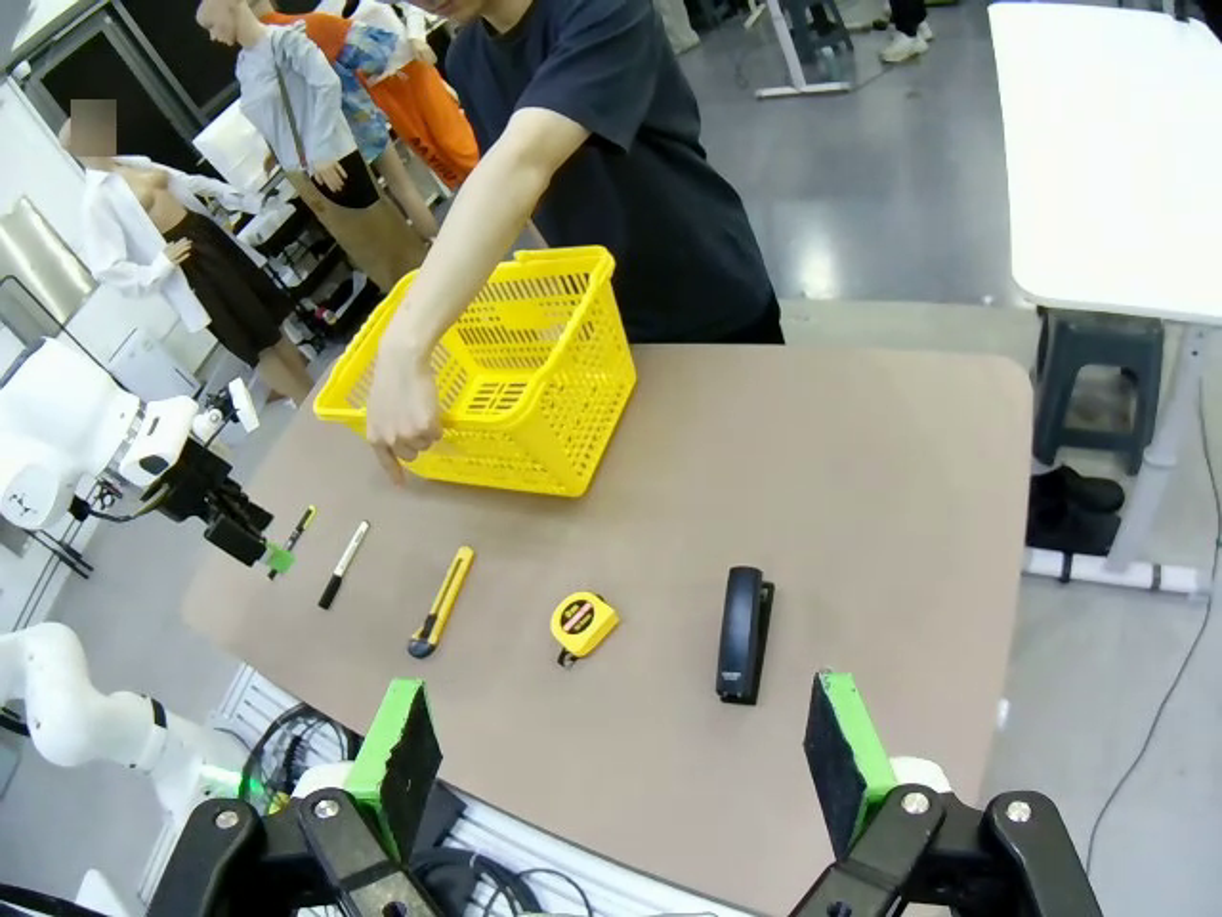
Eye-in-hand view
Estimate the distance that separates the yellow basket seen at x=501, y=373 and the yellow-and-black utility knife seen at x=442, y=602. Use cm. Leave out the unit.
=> 36.6
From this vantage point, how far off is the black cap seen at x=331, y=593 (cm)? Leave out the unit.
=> 87.5
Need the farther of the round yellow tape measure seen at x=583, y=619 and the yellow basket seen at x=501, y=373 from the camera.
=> yellow basket
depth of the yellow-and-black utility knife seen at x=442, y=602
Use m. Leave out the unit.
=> 0.781
